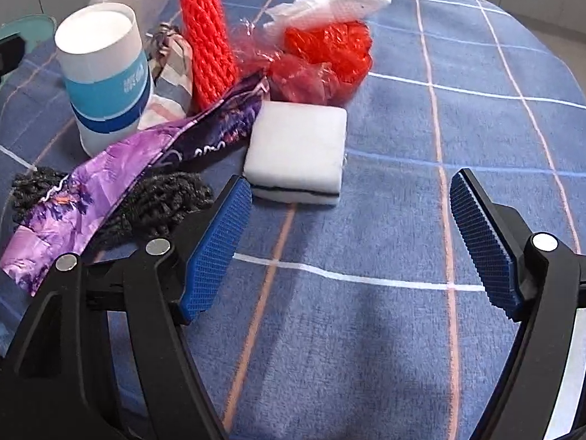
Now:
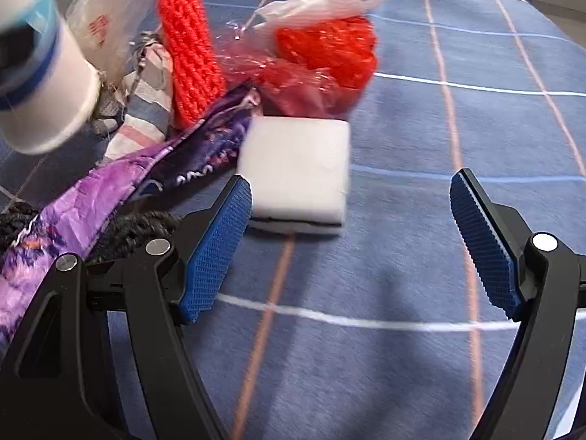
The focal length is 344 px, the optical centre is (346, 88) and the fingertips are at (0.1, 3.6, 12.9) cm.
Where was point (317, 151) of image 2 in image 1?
[318, 133]
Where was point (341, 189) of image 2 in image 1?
[339, 167]
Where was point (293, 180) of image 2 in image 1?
[296, 157]
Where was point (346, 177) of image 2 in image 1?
[342, 157]
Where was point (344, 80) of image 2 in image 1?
[343, 75]
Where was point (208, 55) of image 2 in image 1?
[225, 46]
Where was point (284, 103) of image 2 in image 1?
[289, 92]
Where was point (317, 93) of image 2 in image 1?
[320, 84]
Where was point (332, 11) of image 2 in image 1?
[334, 15]
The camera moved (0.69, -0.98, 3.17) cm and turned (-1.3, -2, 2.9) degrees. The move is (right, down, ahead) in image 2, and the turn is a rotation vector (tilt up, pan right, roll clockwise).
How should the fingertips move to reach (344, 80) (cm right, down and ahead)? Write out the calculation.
Match in image 1: (343, 75)
Lens distortion: small
Corrected for the turn = (343, 75) rotated by (1.3, 2, -2.9) degrees = (354, 67)
Shift in y = 67 - 80 = -13 px
Pixels from centre = 67 - 88 = -21 px
Depth = (focal length · move down - pixels from centre · move ahead) / shift = (344 · (-0.98) - (-21) · 3.17) / (-13) = (-337.12 - (-66.57)) / (-13) = -270.55 / (-13) = 20.8 cm
Right of the camera = (x - centre x) · depth / focal length = (344 - 346) · 20.8 / 344 = -0.1 cm
Down from the camera = (y - centre y) · depth / focal length = (80 - 88) · 20.8 / 344 = -0.5 cm
From the fingertips = (right, down, depth) - fingertips = (-0.1, -0.5, 20.8) - (0.1, 3.6, 12.9) = (-0.2, -4.1, 7.9) cm
Between the fingers? no
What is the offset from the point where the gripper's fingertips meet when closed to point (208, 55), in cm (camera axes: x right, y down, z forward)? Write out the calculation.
Match in image 1: (225, 46)
Lens distortion: small
Corrected for the turn = (225, 46) rotated by (1.3, 2, -2.9) degrees = (236, 44)
Shift in x = 236 - 208 = 28 px
Pixels from centre = 236 - 346 = -110 px
Depth = (focal length · move right - pixels from centre · move ahead) / shift = (344 · 0.69 - (-110) · 3.17) / 28 = (237.36 - (-348.7)) / 28 = 586.06 / 28 = 20.9 cm
Right of the camera ≈ -8.9 cm
Down from the camera ≈ -2.2 cm
From the fingertips = (right, down, depth) - fingertips = (-8.9, -2.2, 20.9) - (0.1, 3.6, 12.9) = (-9.0, -5.8, 8.0) cm
Between the fingers? no
